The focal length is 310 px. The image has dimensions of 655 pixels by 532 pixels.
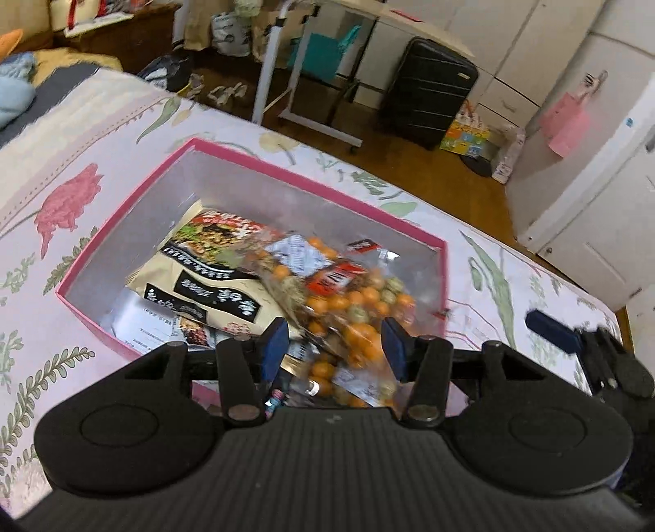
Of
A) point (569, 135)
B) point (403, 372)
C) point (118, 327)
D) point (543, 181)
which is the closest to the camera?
point (403, 372)

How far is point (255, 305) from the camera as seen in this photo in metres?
0.233

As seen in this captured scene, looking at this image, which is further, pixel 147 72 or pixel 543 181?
pixel 543 181

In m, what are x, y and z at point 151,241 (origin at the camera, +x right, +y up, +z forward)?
(-0.173, 0.012, 0.258)

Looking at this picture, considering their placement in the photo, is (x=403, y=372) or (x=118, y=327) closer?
(x=403, y=372)

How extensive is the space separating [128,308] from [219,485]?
27.3 cm

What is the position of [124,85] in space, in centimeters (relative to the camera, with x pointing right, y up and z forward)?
(-44.4, 36.2, 46.7)

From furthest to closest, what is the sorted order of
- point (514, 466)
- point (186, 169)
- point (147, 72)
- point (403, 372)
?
point (147, 72)
point (186, 169)
point (403, 372)
point (514, 466)

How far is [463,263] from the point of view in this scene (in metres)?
0.432

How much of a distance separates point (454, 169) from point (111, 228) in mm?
1573

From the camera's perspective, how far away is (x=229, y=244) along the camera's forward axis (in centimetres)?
26.8

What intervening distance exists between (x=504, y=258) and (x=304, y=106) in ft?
3.680

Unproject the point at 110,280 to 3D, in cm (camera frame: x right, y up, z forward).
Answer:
(-18.6, -2.2, 20.7)

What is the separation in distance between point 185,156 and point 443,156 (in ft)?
4.947

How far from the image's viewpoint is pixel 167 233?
11.33 inches

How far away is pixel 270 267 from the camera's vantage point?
0.246 meters

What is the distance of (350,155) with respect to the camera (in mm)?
1239

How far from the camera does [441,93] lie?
1.226m

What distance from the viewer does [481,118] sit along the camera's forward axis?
1.450 metres

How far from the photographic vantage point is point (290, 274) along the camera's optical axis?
0.238 meters

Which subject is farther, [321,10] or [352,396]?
[321,10]

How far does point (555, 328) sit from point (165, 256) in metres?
0.332

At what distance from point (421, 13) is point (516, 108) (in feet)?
2.424
